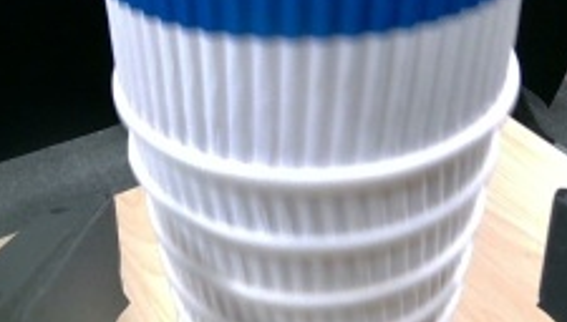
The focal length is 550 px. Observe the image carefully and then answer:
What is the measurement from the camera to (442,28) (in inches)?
2.97

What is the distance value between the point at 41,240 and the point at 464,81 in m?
0.066

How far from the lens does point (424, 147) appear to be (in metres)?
0.086

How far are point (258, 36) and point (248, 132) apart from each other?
0.015 metres

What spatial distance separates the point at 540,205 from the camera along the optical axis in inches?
17.27

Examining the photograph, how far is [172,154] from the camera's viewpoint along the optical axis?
89 mm

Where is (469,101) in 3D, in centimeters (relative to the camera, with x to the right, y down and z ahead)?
(2.9, -0.9, 8.6)

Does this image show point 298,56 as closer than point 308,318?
Yes

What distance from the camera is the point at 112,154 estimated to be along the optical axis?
156.0 centimetres

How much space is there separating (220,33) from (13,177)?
1637mm

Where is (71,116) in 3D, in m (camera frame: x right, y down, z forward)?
(-0.550, -0.114, 1.425)

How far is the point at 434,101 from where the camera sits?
0.082 meters

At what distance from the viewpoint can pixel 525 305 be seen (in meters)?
0.368

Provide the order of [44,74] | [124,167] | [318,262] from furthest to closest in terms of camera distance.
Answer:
[124,167], [44,74], [318,262]

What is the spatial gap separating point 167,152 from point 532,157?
1.509 feet

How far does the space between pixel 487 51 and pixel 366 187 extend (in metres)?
0.027

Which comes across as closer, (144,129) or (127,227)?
(144,129)

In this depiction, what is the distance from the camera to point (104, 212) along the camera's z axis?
87mm

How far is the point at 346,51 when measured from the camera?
73 millimetres

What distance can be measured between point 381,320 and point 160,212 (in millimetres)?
51

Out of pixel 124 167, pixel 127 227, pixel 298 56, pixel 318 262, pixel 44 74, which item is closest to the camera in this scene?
pixel 298 56

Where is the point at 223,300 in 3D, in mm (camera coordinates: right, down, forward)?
(-12, 28, 108)

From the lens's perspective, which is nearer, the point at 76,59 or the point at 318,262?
the point at 318,262
